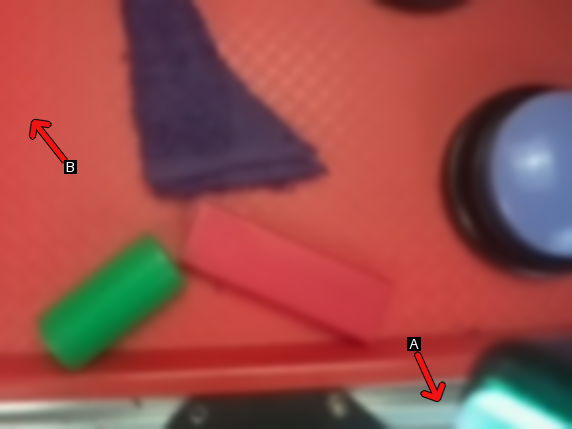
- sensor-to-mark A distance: 29 centimetres
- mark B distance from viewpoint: 28 centimetres
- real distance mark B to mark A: 22 centimetres
